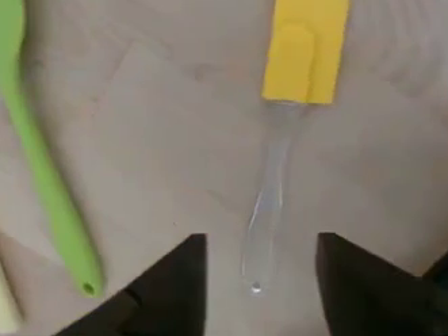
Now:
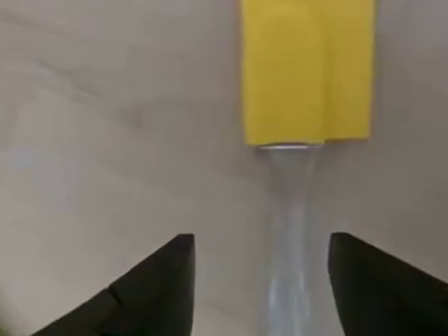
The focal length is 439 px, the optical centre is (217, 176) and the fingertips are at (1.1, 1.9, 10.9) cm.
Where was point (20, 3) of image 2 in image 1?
out of view
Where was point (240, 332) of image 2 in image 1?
[236, 220]
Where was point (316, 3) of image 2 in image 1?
[313, 27]
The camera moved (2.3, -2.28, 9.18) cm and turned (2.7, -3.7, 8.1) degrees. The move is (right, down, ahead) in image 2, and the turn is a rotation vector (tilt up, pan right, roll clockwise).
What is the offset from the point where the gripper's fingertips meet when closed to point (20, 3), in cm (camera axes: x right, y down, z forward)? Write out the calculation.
Same point in image 1: out of view, so can't triangulate
Depth by eye ~ 12.4 cm
Right of the camera = (x - centre x) * depth / focal length = (20 - 217) * 12.4 / 439 = -5.6 cm
Down from the camera = (y - centre y) * depth / focal length = (3 - 176) * 12.4 / 439 = -4.9 cm
Offset = (right, down, depth) - fingertips = (-5.6, -4.9, 12.4) - (1.1, 1.9, 10.9) = (-6.7, -6.8, 1.5) cm
Would closing now pinch that exact spot? no
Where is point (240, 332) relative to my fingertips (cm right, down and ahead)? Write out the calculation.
Same point in image 1: (236, 220)
Lens distortion: small
Corrected for the turn = (236, 220) rotated by (-2.7, 3.7, -8.1) degrees = (272, 236)
Parallax in y = 236 - 332 = -96 px
Pixels from centre = 236 - 176 = 60 px
Depth = (focal length * move down - pixels from centre * move ahead) / parallax = (439 * (-2.28) - 60 * 9.18) / (-96) = (-1000.92 - 550.8) / (-96) = -1551.72 / (-96) = 16.2 cm
Right of the camera = (x - centre x) * depth / focal length = (240 - 217) * 16.2 / 439 = 0.8 cm
Down from the camera = (y - centre y) * depth / focal length = (332 - 176) * 16.2 / 439 = 5.8 cm
Offset = (right, down, depth) - fingertips = (0.8, 5.8, 16.2) - (1.1, 1.9, 10.9) = (-0.3, 3.9, 5.3) cm
Would closing now pinch that exact spot? no
